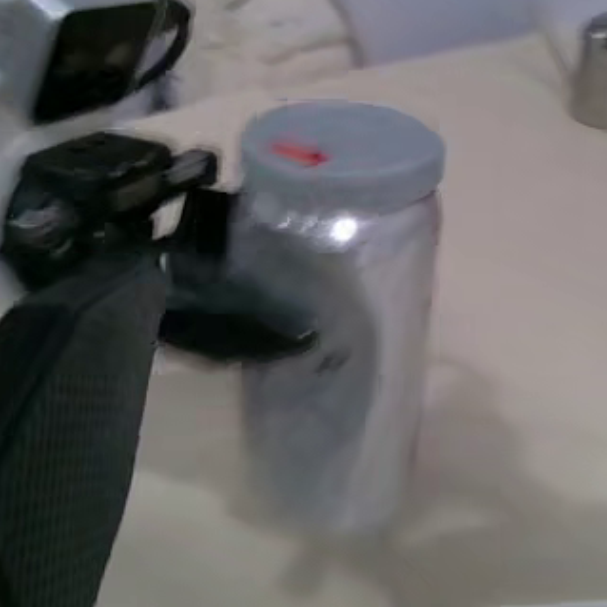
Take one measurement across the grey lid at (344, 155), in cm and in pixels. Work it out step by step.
Real size: about 6.0 cm
Edge pixels: (241, 145), (444, 165)
Size in pixels = sqrt((444 - 241)^2 + (165 - 145)^2) = 204 px
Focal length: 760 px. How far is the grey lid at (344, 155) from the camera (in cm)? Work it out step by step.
Depth = focal length * real size / size in pixels = 760 * 6.0 / 204 = 22.4 cm
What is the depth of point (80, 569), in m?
0.072
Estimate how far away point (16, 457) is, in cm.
6.1
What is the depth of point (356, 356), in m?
0.230
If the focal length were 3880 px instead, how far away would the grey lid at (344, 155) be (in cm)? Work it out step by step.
Depth = focal length * real size / size in pixels = 3880 * 6.0 / 204 = 114.1 cm
